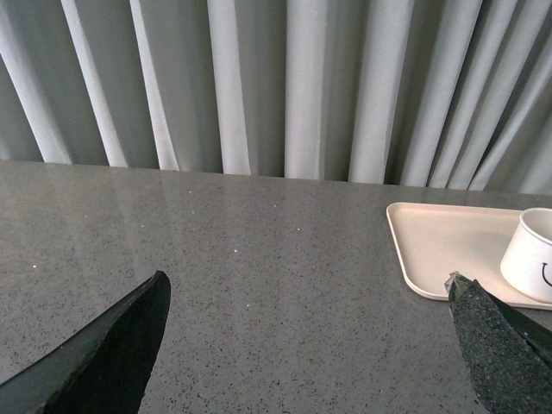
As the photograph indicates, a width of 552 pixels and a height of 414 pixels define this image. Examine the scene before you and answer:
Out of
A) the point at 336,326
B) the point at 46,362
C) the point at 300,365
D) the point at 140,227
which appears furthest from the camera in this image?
the point at 140,227

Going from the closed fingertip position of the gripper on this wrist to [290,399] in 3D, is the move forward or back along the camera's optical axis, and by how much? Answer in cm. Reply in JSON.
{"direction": "forward", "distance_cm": 20.6}

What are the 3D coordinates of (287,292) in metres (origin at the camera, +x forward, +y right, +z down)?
(0.423, 0.015, 0.099)

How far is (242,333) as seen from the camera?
0.369 metres

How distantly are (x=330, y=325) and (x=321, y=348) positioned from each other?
33mm

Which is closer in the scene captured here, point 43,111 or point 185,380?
point 185,380

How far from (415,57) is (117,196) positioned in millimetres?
581

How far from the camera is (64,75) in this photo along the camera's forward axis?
662 mm

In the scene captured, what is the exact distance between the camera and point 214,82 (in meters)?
0.632

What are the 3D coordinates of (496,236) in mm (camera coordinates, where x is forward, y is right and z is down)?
(529, 342, 38)

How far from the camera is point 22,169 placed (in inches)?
28.99

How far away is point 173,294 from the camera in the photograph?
0.418 m

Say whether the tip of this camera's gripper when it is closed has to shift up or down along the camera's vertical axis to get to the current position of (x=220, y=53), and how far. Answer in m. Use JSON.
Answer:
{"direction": "up", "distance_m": 0.286}

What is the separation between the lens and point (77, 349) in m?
0.067

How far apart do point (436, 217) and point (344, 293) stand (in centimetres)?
25.7

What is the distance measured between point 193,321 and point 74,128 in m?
0.568

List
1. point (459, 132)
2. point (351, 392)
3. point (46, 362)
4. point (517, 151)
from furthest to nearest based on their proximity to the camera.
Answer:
point (517, 151) > point (459, 132) > point (351, 392) > point (46, 362)

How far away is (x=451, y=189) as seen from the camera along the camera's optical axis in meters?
0.671

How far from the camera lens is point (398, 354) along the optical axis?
13.76 inches

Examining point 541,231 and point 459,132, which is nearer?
point 541,231

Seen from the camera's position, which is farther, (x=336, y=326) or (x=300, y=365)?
(x=336, y=326)

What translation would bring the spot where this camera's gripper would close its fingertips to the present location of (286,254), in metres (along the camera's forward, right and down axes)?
(0.387, 0.007, 0.038)

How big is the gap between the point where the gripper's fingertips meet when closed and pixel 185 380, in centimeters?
27.4

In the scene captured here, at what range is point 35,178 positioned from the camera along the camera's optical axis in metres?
0.699

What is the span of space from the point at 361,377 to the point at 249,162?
0.467m

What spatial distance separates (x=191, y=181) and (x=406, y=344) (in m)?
0.493

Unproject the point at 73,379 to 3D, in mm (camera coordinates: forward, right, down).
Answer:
(61, -36, 30)
